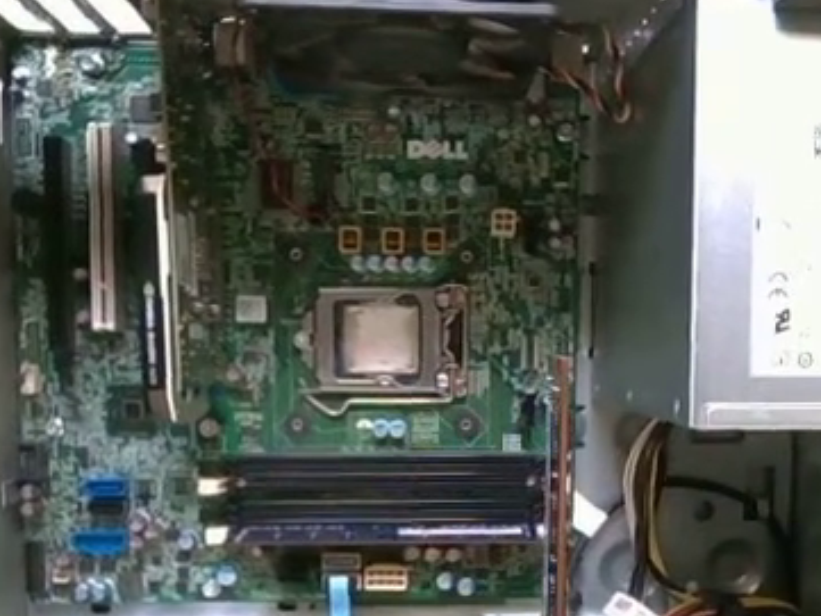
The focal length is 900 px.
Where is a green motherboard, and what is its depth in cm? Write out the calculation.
Position in the image: (371, 264)
Edge pixels: (20, 308), (579, 311)
Size in pixels = sqrt((579 - 20)^2 + (311 - 308)^2) = 559 px
Real size ≈ 24.5 cm
Depth = focal length * real size / size in pixels = 900 * 24.5 / 559 = 39.4 cm
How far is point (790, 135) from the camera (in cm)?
26.3
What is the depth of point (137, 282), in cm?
39.0
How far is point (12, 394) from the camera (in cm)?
38.5
